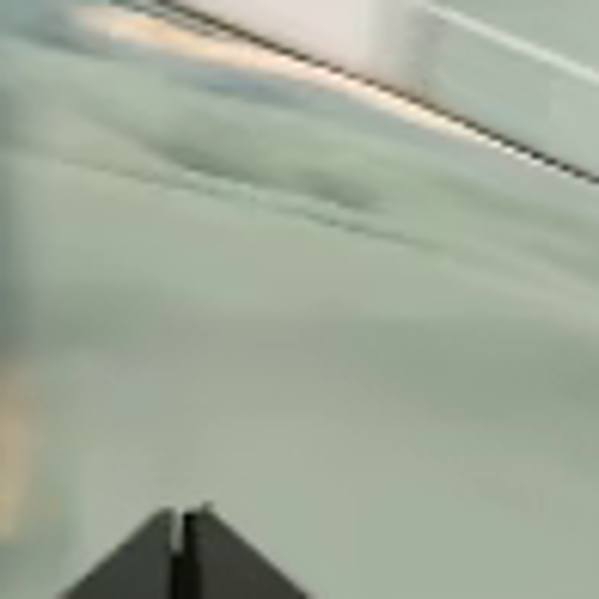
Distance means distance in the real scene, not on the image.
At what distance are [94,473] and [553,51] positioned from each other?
7.73 inches

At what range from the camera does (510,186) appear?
0.43 m

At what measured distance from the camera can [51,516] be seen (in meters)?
0.46

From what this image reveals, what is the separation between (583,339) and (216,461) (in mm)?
120

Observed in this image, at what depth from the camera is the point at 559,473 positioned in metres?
0.43

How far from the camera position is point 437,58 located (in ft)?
1.43

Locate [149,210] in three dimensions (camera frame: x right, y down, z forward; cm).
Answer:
(-4.8, -2.9, 45.1)

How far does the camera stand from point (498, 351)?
1.430 feet

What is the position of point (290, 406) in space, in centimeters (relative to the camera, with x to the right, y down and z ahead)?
(-0.3, 3.4, 44.6)

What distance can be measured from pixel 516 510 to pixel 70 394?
0.15 m

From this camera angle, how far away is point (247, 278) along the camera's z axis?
1.465 feet

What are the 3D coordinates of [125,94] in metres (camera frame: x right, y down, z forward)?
(-0.056, -0.067, 0.451)

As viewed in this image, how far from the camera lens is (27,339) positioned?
45.8 cm

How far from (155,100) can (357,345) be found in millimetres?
102

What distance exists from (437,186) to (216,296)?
0.08 metres

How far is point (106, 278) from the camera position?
0.45 m

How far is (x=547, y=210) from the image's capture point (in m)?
0.43

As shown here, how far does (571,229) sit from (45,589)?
205 millimetres
